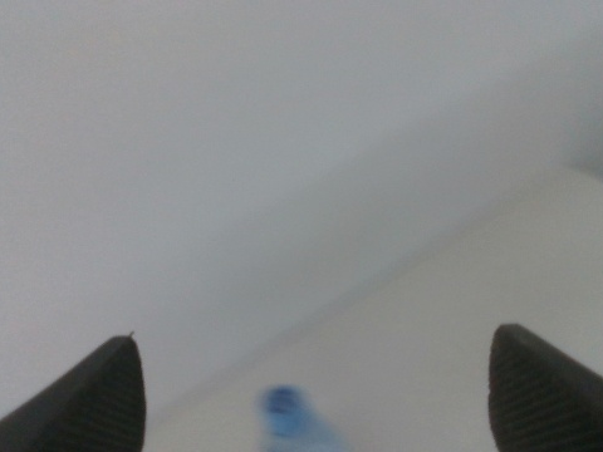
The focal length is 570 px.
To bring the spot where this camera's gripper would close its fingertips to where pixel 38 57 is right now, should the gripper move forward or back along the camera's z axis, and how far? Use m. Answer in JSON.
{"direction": "forward", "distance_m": 0.295}

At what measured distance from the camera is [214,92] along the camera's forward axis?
50.4cm

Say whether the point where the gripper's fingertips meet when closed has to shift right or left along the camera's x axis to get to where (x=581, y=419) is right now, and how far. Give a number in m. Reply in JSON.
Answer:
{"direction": "right", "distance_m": 0.038}

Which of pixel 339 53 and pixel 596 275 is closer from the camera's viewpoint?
pixel 339 53

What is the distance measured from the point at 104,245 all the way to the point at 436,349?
36.2 centimetres

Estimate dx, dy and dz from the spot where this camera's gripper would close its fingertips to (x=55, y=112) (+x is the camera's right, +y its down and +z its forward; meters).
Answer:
(-0.192, -0.119, 0.318)

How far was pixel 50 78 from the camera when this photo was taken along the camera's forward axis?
42.7 centimetres

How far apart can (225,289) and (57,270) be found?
18.3cm

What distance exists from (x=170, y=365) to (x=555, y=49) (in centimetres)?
62.0

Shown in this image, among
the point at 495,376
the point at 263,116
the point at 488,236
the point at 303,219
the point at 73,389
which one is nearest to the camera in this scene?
the point at 73,389

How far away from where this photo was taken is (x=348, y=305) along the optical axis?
2.297ft

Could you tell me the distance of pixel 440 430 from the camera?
55.0cm

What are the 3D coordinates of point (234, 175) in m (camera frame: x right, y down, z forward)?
(-0.067, -0.050, 0.562)

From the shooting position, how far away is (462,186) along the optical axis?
2.531 feet

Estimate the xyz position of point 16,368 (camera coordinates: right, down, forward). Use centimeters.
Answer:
(-26.6, 13.4, 53.4)

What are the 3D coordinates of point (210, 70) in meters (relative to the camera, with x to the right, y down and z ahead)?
(-0.079, -0.134, 0.491)

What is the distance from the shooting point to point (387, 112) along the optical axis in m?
0.632

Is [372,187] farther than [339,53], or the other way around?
[372,187]

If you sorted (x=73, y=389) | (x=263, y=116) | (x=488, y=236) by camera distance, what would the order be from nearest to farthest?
1. (x=73, y=389)
2. (x=263, y=116)
3. (x=488, y=236)

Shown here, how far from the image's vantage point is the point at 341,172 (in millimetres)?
637

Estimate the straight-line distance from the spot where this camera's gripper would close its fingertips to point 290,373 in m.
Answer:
0.543

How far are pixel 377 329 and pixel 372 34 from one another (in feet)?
1.069

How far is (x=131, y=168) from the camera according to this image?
0.499m

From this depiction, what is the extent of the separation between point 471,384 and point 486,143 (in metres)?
0.330

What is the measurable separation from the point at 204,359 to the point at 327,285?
17.6 centimetres

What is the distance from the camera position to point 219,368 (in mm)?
679

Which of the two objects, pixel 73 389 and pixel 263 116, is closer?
pixel 73 389
